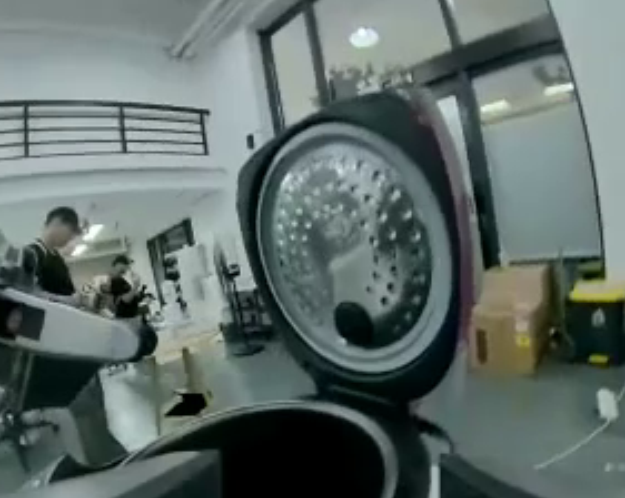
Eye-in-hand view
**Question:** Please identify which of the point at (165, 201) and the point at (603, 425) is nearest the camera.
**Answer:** The point at (603, 425)

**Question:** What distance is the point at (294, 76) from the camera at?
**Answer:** Roughly 14.4 ft

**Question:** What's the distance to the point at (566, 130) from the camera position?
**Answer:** Roughly 7.5 ft

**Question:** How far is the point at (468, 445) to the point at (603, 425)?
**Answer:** Roughly 2.4 ft

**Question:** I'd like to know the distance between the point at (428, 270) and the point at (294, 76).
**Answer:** Roughly 15.7 ft

